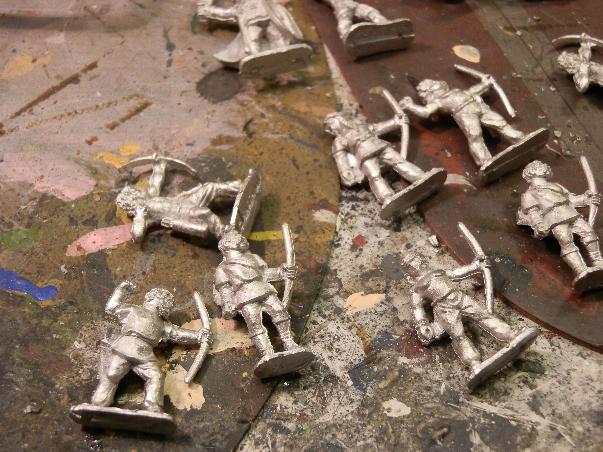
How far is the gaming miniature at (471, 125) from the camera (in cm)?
22.7
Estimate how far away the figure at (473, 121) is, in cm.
22.7
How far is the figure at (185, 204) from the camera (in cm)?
21.0
